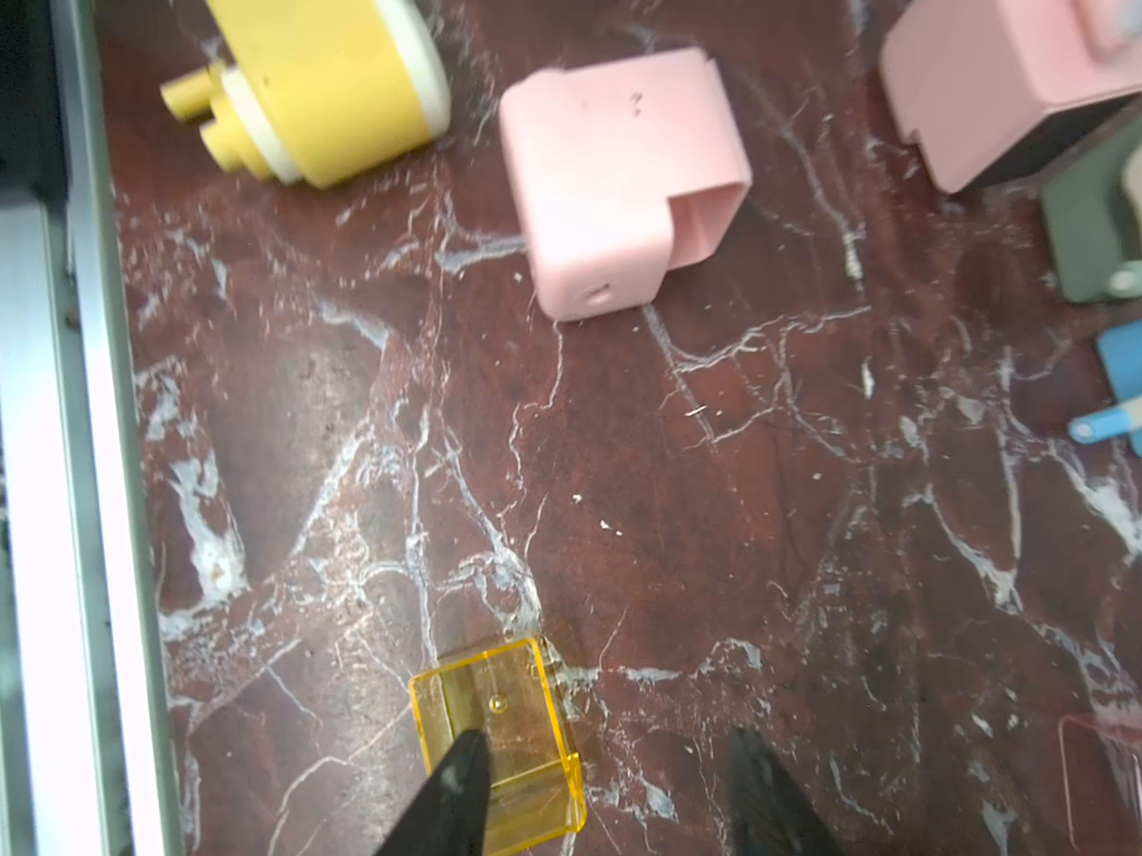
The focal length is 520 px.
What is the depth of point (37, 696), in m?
0.18
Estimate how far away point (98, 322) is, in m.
0.20
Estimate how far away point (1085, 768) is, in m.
0.22
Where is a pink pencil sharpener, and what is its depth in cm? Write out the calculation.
Position in the image: (626, 160)
Edge pixels: (516, 205), (744, 151)
Size in pixels = √((744 - 516)² + (205 - 151)²) = 234 px
True size ≈ 7.9 cm
Depth = focal length · true size / size in pixels = 520 · 7.9 / 234 = 17.6 cm
